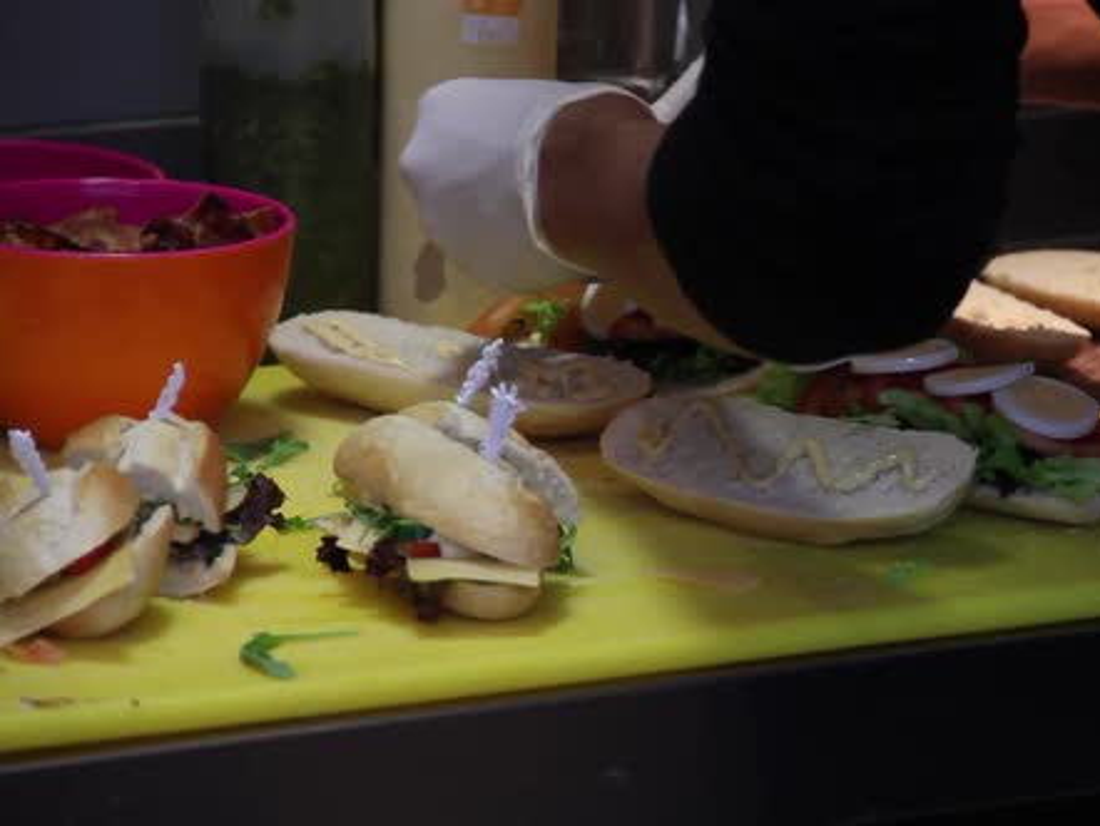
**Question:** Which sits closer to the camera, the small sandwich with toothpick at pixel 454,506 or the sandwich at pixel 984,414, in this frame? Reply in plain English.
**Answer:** The small sandwich with toothpick.

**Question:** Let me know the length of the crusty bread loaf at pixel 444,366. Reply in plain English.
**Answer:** 0.18 metres or so.

